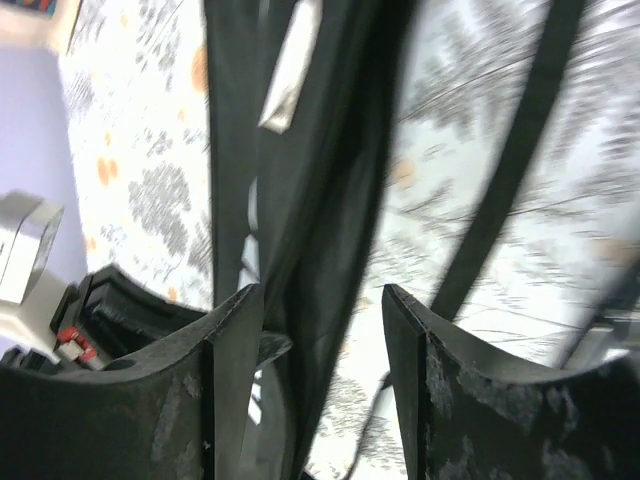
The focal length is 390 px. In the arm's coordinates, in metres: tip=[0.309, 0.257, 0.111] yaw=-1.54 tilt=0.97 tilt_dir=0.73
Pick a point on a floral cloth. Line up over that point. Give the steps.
Floral cloth: pixel (134, 65)
Where the gripper would land: (440, 255)
Offset right in the image: about -0.347 m
Offset up in the image: about 0.160 m
Image right, in the arm's axes = (cos(yaw), sin(yaw)) = (cos(-1.54), sin(-1.54)) = (0.031, -1.000)
Image up, in the arm's axes = (-sin(yaw), cos(yaw)) = (1.000, 0.031)
Move = offset right * image right + offset up * image up = -0.347 * (0.031, -1.000) + 0.160 * (1.000, 0.031) = (0.149, 0.352) m
New position = tip + move = (0.309, 0.257) + (0.149, 0.352) = (0.458, 0.609) m
Length of the move = sqrt(0.149^2 + 0.352^2) = 0.382 m
Lined up already (within 0.02 m)? 0.382 >= 0.02, so no
